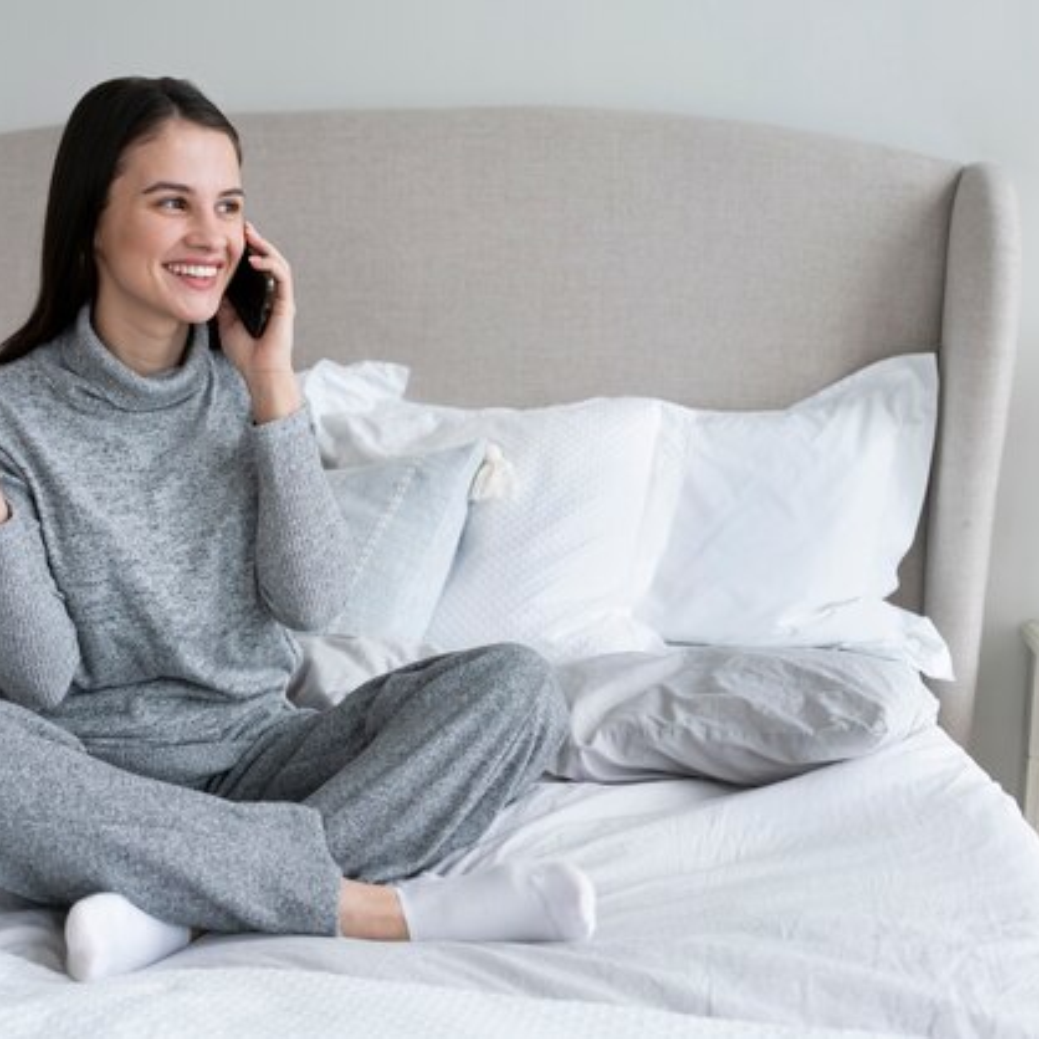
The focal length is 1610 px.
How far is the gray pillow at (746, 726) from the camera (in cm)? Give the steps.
Edge pixels: (568, 711), (936, 718)
Physical size ≈ 37.7 cm
Size in the image = sqrt((936 - 568)^2 + (718 - 711)^2) = 368 px
Depth = focal length * physical size / size in the image = 1610 * 37.7 / 368 = 164.9 cm
